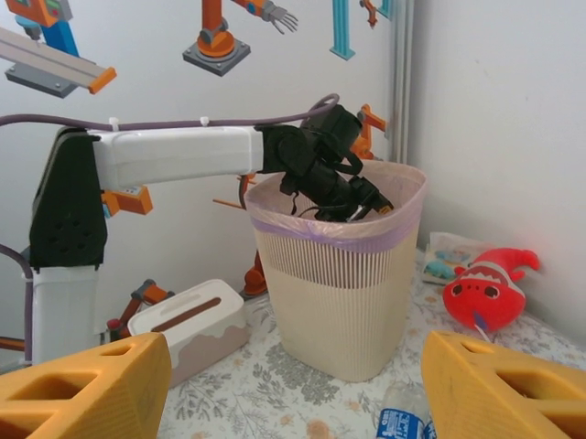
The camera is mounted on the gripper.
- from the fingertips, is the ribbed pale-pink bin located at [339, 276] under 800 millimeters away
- yes
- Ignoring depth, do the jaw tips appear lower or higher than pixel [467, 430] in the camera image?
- higher
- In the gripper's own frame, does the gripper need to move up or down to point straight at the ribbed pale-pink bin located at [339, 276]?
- down
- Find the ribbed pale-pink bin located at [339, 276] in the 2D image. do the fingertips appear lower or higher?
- lower
